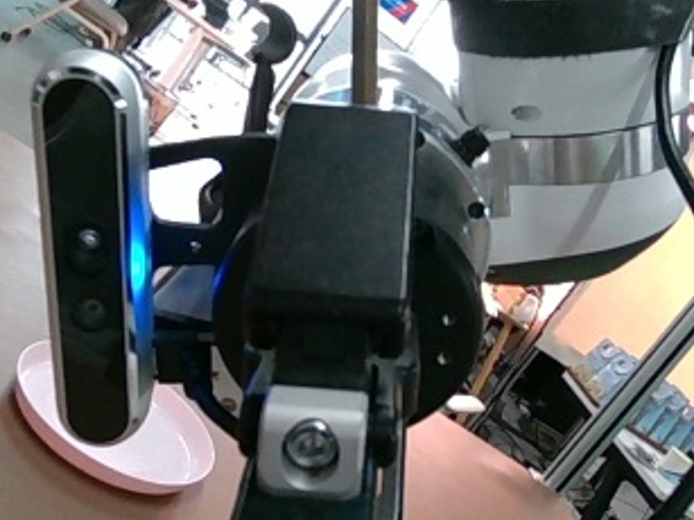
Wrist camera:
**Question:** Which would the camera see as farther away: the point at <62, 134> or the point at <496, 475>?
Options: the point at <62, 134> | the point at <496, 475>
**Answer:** the point at <496, 475>

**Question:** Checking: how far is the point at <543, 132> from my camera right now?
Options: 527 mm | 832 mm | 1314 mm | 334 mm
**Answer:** 334 mm

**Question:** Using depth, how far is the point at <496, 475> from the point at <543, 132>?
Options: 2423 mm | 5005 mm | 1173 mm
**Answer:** 1173 mm

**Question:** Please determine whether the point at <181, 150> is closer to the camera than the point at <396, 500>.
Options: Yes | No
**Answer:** No

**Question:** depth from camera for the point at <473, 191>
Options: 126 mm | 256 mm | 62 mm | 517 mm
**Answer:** 256 mm

